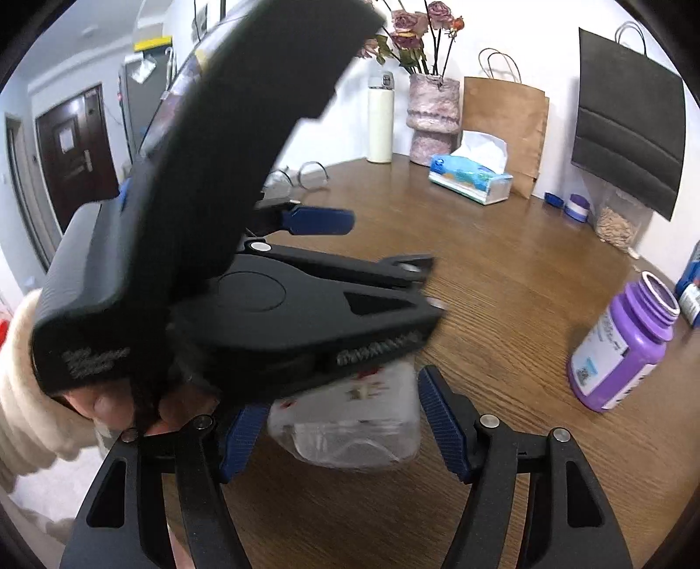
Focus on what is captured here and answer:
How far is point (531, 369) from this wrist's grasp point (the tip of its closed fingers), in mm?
148

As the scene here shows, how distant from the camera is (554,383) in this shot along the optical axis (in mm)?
152

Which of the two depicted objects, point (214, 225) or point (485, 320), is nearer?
point (214, 225)

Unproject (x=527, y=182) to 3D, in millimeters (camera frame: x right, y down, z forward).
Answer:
(408, -255, 460)

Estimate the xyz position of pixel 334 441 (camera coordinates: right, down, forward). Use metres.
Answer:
(-0.004, 0.060, 0.100)

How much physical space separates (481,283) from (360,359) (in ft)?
0.712

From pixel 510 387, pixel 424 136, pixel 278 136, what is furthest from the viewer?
pixel 424 136

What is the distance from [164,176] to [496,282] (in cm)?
28.1

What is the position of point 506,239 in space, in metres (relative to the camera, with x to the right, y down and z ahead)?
(0.222, -0.079, 0.318)

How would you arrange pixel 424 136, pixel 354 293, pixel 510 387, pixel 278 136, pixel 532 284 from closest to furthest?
pixel 278 136 → pixel 354 293 → pixel 510 387 → pixel 532 284 → pixel 424 136

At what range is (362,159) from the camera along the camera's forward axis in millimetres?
630

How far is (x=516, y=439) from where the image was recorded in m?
0.061

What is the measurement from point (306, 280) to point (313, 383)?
2.9 centimetres

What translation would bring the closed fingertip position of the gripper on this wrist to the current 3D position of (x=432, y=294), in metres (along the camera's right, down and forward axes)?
(0.077, -0.039, 0.103)

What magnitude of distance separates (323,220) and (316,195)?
0.906 feet

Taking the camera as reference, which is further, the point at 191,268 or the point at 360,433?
the point at 360,433

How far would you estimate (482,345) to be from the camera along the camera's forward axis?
0.186m

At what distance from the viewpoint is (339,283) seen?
0.081 metres

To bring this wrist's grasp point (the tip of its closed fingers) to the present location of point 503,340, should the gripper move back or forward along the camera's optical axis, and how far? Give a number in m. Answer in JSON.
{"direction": "forward", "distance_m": 0.059}

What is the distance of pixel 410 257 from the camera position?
131 mm

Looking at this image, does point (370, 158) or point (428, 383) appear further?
point (370, 158)

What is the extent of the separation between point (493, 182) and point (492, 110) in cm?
25.5

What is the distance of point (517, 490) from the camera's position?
100 mm

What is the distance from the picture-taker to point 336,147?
2.926ft

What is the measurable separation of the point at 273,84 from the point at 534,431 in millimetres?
209

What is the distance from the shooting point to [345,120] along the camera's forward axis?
797 millimetres

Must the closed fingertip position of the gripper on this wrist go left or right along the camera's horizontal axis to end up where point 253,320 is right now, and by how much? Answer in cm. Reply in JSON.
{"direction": "left", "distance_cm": 2.1}
